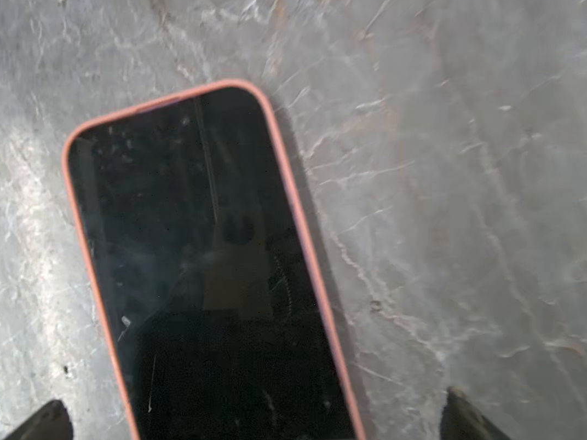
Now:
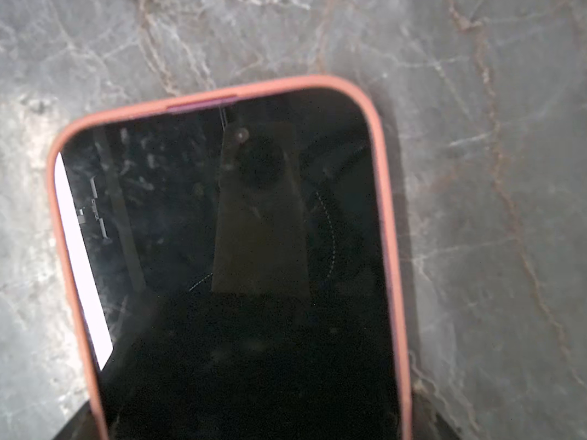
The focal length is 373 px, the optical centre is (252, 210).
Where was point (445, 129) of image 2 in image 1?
[354, 97]
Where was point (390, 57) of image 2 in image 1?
[317, 53]
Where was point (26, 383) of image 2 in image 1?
[63, 272]
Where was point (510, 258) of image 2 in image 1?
[401, 180]
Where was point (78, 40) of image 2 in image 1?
[121, 36]
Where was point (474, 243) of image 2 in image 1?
[377, 169]
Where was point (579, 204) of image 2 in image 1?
[440, 145]
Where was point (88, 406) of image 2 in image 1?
on the gripper
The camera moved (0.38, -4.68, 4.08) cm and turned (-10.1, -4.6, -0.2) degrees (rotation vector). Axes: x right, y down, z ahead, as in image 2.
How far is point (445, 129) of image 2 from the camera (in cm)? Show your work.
Same point in image 1: (354, 97)
Lens distortion: small, but non-square pixels can throw off triangulation
Depth ≈ 9.1 cm
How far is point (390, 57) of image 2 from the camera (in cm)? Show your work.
Same point in image 1: (317, 53)
Lens distortion: small, but non-square pixels can throw off triangulation
Depth ≈ 8.9 cm
